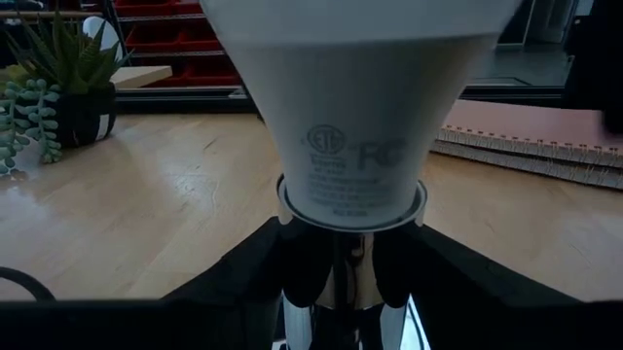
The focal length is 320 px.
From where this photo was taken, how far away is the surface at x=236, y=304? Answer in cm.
5.6 cm.
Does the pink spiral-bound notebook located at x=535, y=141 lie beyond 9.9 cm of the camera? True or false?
True
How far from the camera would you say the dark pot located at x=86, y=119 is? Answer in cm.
It's roughly 31.9 cm from the lens.
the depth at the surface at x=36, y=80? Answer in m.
0.292 m or so.
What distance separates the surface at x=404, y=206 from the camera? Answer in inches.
Roughly 3.1 in.
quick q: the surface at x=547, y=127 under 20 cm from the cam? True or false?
False
